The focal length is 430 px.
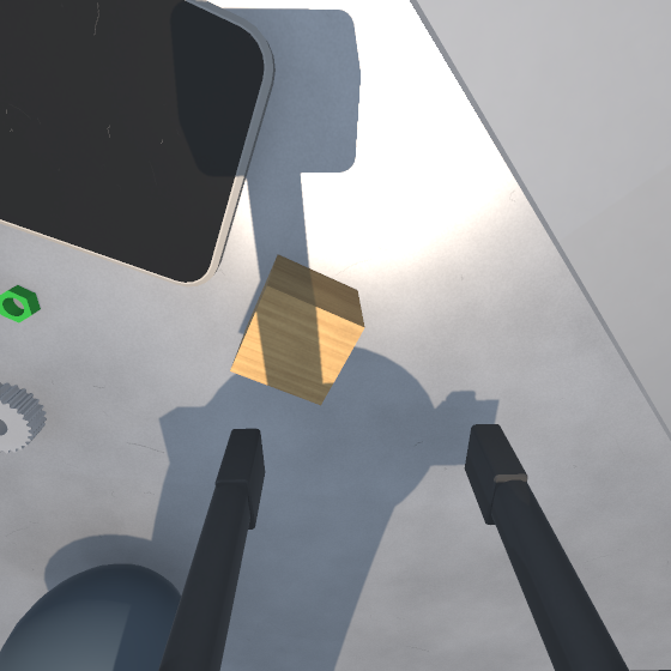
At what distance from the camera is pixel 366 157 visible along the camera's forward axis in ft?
0.400

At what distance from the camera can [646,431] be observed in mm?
169

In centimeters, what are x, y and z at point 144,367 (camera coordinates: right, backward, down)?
(-6.7, -15.1, 1.1)

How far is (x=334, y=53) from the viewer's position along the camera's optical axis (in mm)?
110

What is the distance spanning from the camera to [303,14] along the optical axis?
0.107 m

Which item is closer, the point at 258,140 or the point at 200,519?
the point at 258,140

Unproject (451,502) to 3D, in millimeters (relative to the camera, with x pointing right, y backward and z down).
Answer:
(50, -185, 72)

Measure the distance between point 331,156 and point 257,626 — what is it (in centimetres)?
22.8

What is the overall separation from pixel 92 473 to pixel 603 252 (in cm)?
108.5

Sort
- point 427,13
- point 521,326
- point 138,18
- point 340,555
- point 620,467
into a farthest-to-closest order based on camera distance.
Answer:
1. point 427,13
2. point 340,555
3. point 620,467
4. point 521,326
5. point 138,18

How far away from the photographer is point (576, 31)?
0.779 metres

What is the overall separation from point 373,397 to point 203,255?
0.077 m

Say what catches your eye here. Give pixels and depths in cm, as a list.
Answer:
- ball [96,623]: 15.3 cm
- block [300,332]: 11.5 cm
- nut [13,309]: 13.8 cm
- gear [18,417]: 14.9 cm

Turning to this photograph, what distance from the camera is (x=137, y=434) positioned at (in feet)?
0.540

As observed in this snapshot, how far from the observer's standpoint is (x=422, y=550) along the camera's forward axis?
0.652ft

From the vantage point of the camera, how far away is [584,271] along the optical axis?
3.237 feet

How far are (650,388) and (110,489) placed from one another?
4.384ft

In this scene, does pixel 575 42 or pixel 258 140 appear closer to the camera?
pixel 258 140
